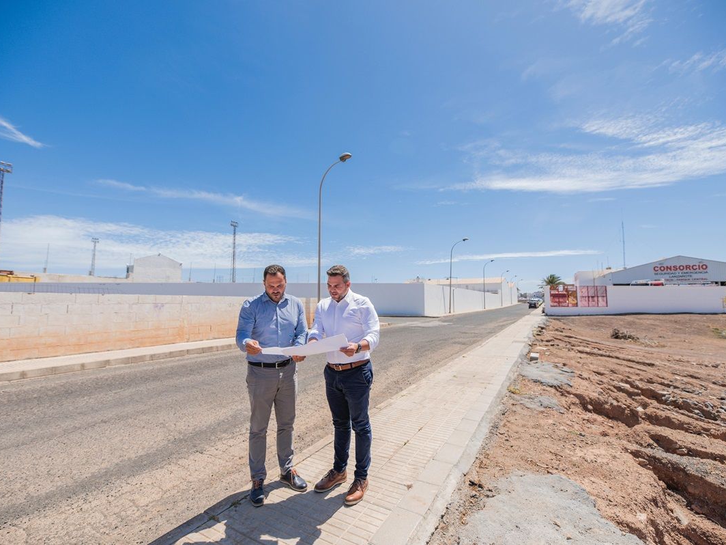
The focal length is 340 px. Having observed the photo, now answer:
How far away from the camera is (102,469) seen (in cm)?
352

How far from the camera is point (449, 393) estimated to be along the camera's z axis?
6.12 metres

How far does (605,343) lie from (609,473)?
46.3 feet

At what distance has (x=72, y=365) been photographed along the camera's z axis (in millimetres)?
8080

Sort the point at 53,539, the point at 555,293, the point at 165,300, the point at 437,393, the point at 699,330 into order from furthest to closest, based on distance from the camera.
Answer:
the point at 555,293 → the point at 699,330 → the point at 165,300 → the point at 437,393 → the point at 53,539

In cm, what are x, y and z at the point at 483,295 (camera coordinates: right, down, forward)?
(2223, 437, 6414)

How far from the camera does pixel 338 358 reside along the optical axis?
2871mm

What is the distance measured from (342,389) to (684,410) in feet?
23.2

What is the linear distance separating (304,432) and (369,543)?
2.38 metres

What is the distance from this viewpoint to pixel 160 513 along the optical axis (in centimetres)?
277

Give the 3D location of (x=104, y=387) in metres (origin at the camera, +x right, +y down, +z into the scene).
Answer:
(-5.12, 2.29, 6.74)

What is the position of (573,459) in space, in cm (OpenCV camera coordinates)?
(231, 206, 381)

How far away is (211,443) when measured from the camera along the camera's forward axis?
418 cm

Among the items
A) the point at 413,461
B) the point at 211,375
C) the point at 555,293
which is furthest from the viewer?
the point at 555,293

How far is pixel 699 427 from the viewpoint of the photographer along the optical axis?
5425 millimetres

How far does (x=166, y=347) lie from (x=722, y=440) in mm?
13364

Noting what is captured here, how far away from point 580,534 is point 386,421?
2.61m

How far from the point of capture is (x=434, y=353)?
11233mm

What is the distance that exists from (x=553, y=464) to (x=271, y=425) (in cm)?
338

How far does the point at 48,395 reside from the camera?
6.15 metres

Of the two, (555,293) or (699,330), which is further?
(555,293)

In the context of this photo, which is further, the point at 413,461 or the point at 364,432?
the point at 413,461
